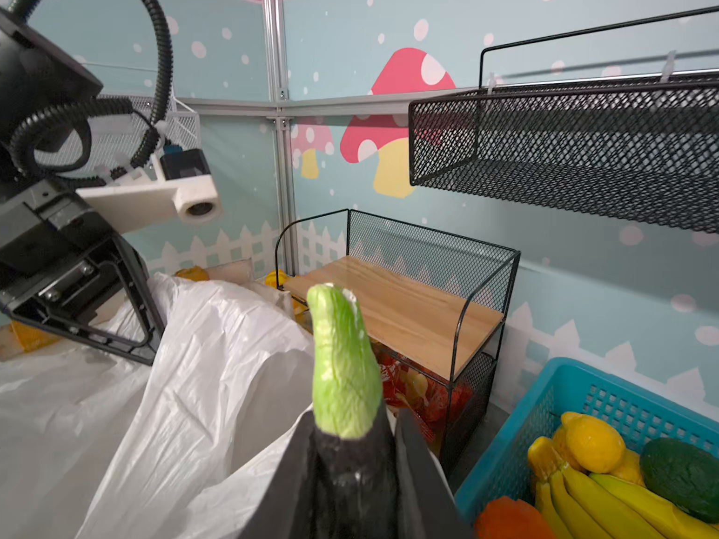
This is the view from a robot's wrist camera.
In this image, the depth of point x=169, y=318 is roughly 206 mm.
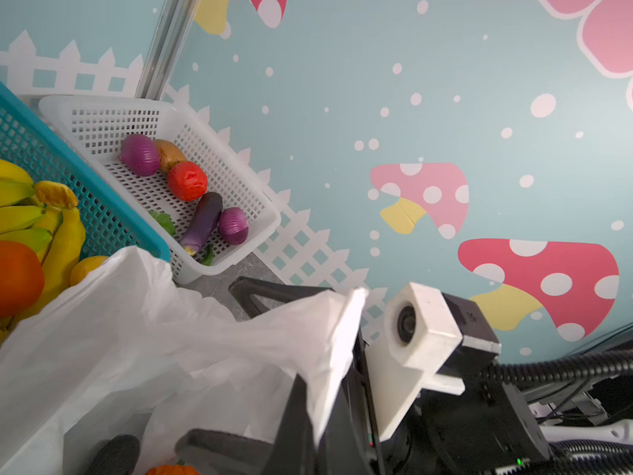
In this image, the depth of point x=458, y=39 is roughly 400 mm.
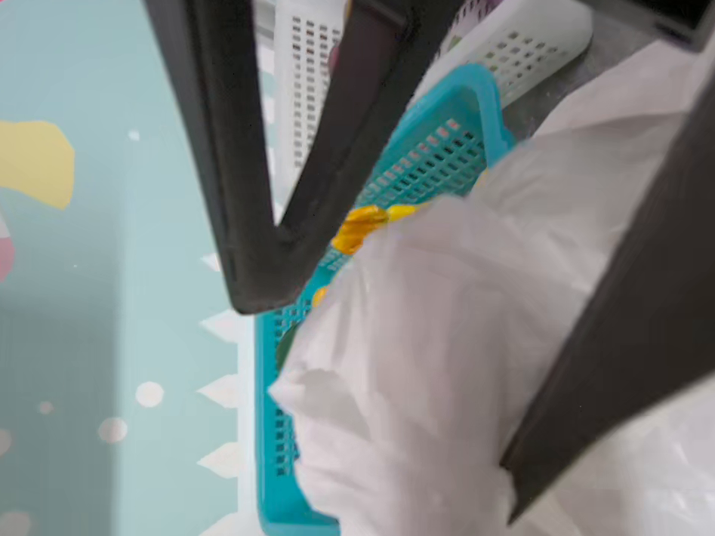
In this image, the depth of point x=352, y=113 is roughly 108 mm.
